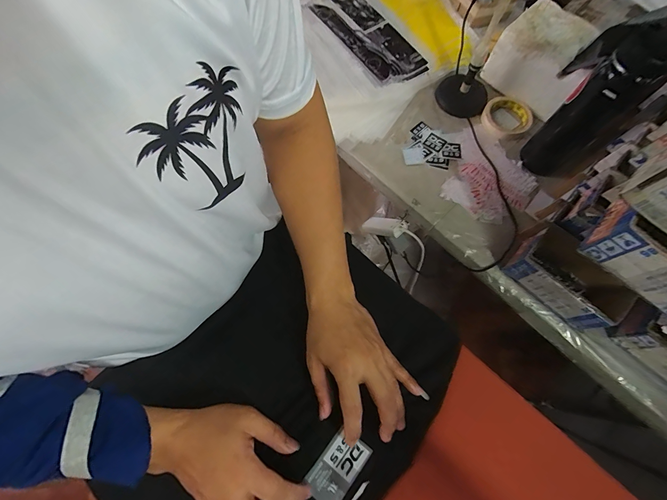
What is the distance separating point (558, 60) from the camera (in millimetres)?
611

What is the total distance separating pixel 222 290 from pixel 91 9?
0.881 feet

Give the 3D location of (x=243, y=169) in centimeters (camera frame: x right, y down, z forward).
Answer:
(-7.1, -6.3, 25.1)

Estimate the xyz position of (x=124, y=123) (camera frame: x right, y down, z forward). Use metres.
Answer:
(-0.104, -0.063, 0.159)

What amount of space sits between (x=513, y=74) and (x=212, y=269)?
73.2cm

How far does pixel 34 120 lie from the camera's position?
0.443 ft

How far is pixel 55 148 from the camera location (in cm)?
14.5

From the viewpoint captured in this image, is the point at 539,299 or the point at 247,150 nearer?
the point at 247,150

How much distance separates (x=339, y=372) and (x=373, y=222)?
46.6 centimetres

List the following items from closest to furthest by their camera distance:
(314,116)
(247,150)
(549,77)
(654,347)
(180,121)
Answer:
1. (180,121)
2. (247,150)
3. (314,116)
4. (654,347)
5. (549,77)

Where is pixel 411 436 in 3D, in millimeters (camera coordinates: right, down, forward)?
(87, 208, 356)

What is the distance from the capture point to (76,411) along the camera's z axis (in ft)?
0.937

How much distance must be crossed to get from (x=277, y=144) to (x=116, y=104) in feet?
0.625

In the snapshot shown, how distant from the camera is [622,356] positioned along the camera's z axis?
531 millimetres

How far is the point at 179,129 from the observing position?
7.17 inches

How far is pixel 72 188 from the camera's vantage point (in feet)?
0.527

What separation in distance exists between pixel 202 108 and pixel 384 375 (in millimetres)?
299

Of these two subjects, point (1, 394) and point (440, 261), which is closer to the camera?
point (1, 394)

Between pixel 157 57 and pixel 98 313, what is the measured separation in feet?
0.571

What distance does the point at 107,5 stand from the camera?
5.29 inches

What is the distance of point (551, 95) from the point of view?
628 millimetres

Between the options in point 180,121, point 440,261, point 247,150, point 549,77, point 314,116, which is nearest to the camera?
point 180,121

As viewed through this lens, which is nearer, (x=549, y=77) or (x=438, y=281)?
(x=549, y=77)
